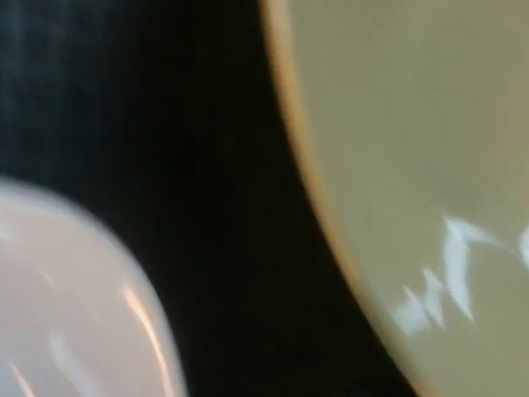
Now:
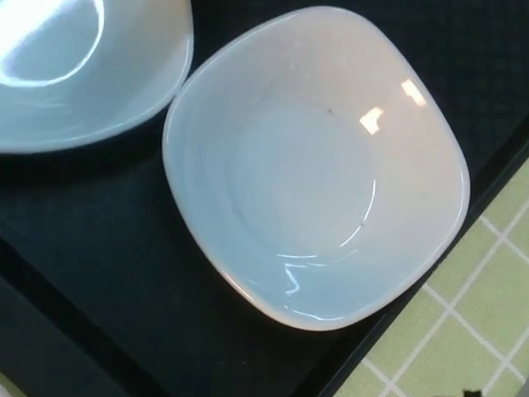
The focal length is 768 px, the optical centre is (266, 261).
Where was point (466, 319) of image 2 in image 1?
out of view
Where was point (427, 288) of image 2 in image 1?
out of view
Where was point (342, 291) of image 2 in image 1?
out of view
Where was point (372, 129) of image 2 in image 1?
out of view
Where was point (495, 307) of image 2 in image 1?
out of view
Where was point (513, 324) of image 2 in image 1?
out of view
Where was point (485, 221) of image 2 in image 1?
out of view
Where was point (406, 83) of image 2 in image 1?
out of view
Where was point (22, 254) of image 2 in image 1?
out of view
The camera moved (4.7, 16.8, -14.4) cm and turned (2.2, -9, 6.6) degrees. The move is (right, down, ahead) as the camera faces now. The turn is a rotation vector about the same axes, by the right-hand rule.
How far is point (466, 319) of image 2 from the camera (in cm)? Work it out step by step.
In image 1: out of view, so can't triangulate
Estimated depth ≈ 36.9 cm
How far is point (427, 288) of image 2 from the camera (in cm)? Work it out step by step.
In image 1: out of view, so can't triangulate
Estimated depth ≈ 36.4 cm
